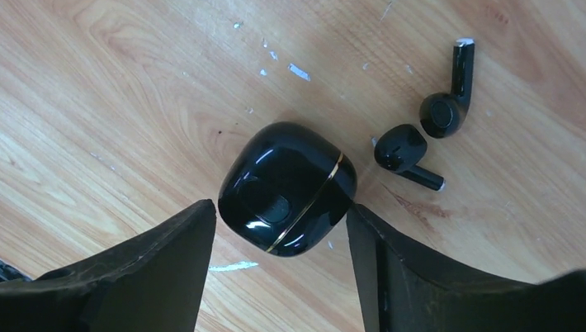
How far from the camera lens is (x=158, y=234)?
10.5 cm

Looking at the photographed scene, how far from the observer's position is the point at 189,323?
117 millimetres

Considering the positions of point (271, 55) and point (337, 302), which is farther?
point (337, 302)

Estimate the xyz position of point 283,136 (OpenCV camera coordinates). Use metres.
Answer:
(-0.003, -0.010, 0.124)

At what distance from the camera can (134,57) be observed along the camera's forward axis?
5.37 inches

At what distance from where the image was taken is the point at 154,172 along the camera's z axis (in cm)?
16.1

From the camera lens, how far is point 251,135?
0.14 metres

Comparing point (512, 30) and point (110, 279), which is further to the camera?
point (512, 30)

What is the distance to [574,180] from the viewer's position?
126 mm

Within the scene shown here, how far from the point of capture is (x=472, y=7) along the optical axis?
0.11 metres

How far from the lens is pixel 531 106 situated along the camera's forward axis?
0.12 meters

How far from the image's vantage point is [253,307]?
0.631 ft

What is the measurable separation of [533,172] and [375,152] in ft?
0.19

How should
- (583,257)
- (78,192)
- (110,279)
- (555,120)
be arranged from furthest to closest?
(78,192) → (583,257) → (555,120) → (110,279)

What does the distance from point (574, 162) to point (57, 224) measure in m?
0.24

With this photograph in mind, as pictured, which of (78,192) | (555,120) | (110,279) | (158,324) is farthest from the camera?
(78,192)

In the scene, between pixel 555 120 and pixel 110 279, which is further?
pixel 555 120

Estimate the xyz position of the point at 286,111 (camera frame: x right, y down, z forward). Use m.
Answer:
(-0.002, -0.021, 0.135)

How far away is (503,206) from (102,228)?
0.19m

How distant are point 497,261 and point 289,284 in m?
0.10

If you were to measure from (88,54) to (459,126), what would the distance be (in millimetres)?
140

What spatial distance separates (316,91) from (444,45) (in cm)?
4.5

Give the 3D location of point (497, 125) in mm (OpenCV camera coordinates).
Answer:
(71, -14, 122)
